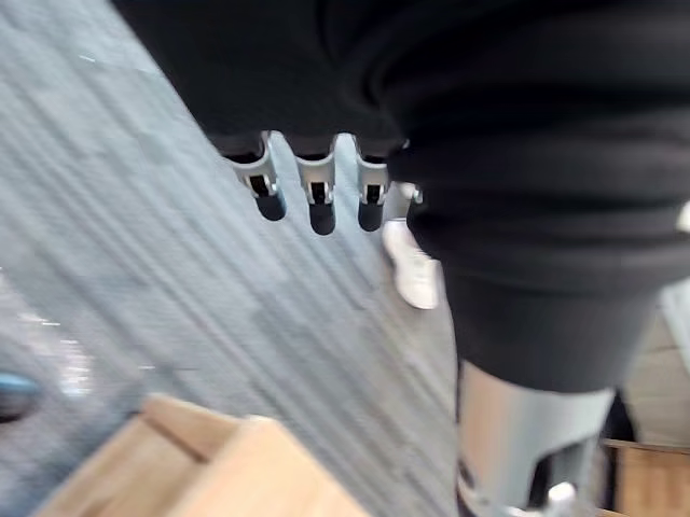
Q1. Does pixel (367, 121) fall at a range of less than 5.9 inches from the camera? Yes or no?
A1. Yes.

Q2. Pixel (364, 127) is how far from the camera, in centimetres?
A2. It's about 8.2 centimetres away.

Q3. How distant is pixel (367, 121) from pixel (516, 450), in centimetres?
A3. I'd say 8.2 centimetres.

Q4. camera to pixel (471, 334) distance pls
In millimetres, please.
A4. 67 millimetres or so.

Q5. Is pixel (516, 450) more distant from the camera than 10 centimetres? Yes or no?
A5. No.

